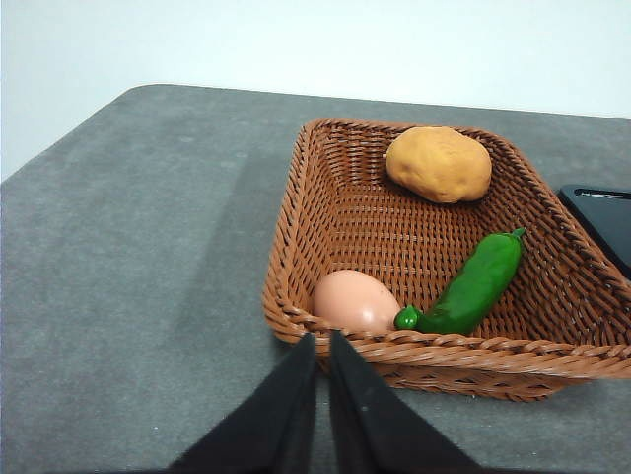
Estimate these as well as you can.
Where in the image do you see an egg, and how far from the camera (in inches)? <354, 300>, 10 inches
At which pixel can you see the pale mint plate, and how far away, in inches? I don't see the pale mint plate anywhere in the frame.
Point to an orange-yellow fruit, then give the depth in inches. <439, 164>, 15 inches
